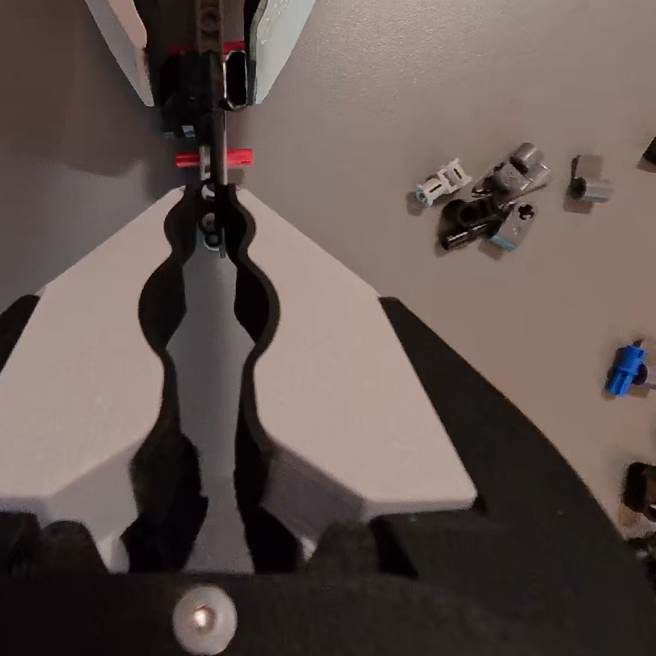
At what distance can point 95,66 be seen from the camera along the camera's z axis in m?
0.150

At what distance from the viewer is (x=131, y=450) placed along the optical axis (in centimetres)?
6.8

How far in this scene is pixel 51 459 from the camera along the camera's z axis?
65mm

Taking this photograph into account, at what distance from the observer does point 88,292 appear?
3.44 inches

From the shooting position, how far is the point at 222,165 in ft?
0.449

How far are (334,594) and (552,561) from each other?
26 millimetres

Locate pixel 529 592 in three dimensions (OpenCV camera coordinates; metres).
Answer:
(0.019, 0.026, 0.066)

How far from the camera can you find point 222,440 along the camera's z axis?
176mm

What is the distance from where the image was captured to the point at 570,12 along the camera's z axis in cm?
17.9

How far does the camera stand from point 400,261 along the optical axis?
0.179 meters

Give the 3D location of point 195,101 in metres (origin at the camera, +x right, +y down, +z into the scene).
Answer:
(-0.035, -0.059, 0.130)

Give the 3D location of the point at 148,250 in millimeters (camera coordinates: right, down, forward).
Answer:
(-35, -15, 99)

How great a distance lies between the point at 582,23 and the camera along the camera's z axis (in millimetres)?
180
